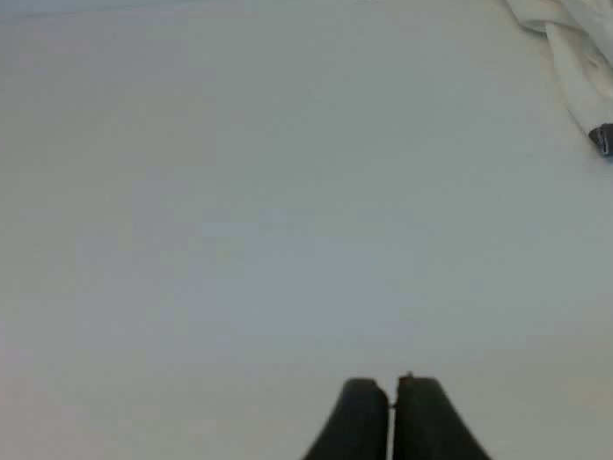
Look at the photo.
In terms of distance to the camera, between pixel <369, 340> and pixel <323, 236> the larger belongs to pixel <323, 236>.
Out of pixel <584, 159> and pixel <577, 408>, closest to the camera is pixel <577, 408>.
A string stretched from pixel <452, 383> to pixel <584, 159> would measure 14.8 cm.
Of pixel <280, 232> and pixel <452, 383>, the one sitting further away is pixel <280, 232>.
The z-distance from the camera to pixel <334, 95> is 43.8 cm.
